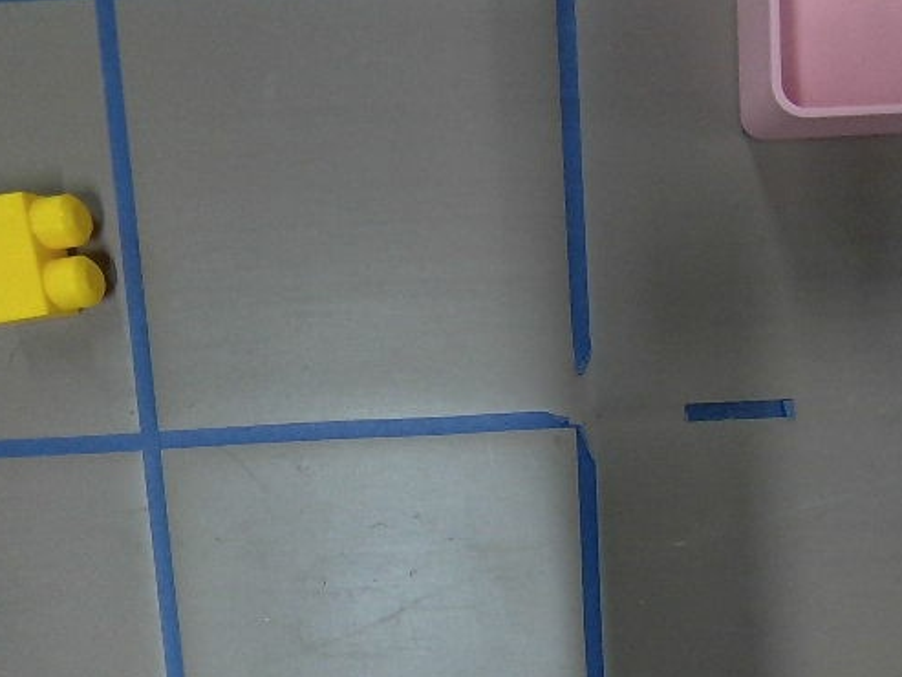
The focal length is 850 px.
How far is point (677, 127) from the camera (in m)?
0.45
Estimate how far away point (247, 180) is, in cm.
45.4
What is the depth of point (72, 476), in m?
0.47
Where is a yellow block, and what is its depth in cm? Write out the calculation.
Pixel: (28, 273)
Opposite edges: (42, 198), (42, 317)
Size in pixels = 317 - 198 = 119 px
Actual size ≈ 6.1 cm
Distance = focal length · actual size / size in pixels = 850 · 6.1 / 119 = 43.6 cm
